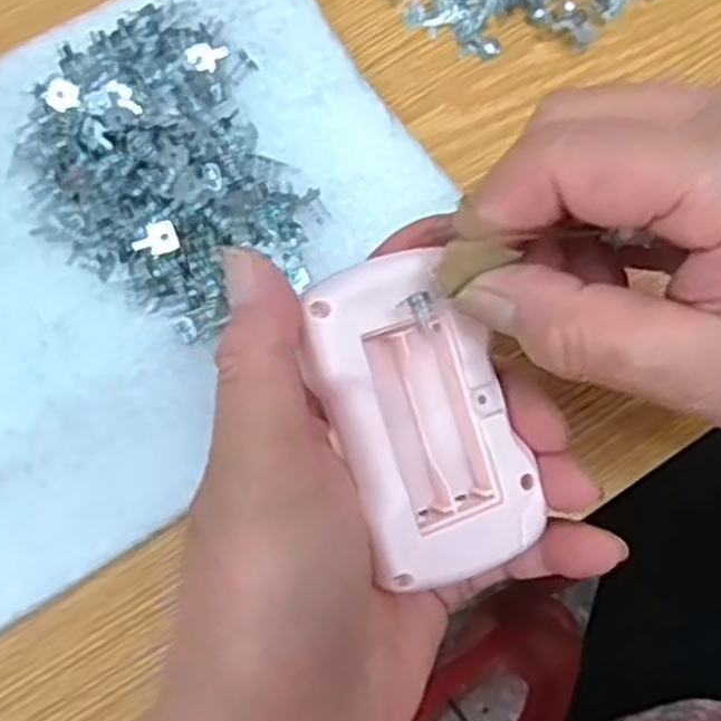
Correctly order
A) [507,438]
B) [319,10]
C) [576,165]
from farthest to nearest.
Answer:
[319,10] > [507,438] > [576,165]

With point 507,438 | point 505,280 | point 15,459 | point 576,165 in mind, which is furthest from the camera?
point 15,459

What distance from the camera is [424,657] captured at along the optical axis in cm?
24.8

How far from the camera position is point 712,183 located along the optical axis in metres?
0.179

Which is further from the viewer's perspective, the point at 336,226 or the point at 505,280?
the point at 336,226

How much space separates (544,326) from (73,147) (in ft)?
0.629

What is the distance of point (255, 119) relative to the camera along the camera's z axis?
322 millimetres

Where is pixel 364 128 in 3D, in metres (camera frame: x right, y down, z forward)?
(0.001, -0.086, 0.325)

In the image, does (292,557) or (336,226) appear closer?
(292,557)

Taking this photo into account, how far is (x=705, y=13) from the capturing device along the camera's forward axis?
0.351 m

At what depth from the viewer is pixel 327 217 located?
1.034 feet

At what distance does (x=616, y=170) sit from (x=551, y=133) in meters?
0.020

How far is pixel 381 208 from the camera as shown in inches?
12.54

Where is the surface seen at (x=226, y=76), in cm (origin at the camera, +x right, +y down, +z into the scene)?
(-5.0, -10.6, 32.3)

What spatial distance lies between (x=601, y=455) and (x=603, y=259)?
0.083m

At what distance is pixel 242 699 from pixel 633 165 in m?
0.145

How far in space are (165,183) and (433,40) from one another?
0.124m

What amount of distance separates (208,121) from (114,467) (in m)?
0.126

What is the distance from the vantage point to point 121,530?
0.971ft

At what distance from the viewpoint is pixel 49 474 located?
11.62 inches

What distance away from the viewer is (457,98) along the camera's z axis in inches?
13.29

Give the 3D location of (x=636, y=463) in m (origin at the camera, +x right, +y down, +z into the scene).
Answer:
(0.089, 0.033, 0.291)

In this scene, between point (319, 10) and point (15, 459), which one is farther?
point (319, 10)
